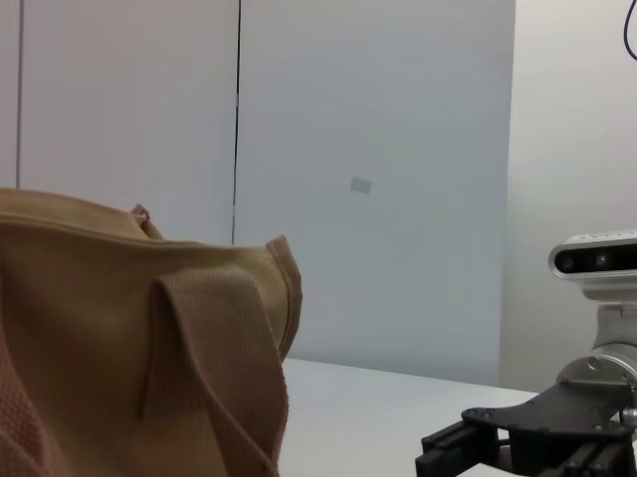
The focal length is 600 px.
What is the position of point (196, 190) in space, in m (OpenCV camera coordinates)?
(-0.157, -0.069, 0.825)

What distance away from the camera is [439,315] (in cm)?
83.7

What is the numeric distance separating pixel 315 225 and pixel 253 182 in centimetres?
11.5

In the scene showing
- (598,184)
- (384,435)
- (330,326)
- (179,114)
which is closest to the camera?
(384,435)

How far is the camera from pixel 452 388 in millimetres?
779

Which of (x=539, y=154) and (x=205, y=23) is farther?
(x=539, y=154)

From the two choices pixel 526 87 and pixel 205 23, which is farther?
pixel 526 87

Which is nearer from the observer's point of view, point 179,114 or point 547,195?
point 179,114

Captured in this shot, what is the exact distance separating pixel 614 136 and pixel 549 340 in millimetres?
536

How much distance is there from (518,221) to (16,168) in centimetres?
131.5

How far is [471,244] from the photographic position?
0.82m

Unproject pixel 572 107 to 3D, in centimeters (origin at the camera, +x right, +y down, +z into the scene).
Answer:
(65.7, -33.7, 154.3)

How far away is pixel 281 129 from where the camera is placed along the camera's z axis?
0.89 metres

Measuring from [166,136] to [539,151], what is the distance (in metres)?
1.13

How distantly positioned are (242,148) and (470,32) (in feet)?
1.17

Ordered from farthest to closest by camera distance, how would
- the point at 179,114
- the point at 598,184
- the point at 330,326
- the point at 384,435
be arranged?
the point at 598,184, the point at 330,326, the point at 179,114, the point at 384,435

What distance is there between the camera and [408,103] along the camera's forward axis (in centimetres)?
83.2

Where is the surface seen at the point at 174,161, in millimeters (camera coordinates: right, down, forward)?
(-174, -102, 772)

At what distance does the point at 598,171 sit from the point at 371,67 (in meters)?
0.94

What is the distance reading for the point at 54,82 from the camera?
581 millimetres

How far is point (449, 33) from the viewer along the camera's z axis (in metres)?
0.80

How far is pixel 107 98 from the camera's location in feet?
2.13

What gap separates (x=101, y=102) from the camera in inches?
25.24
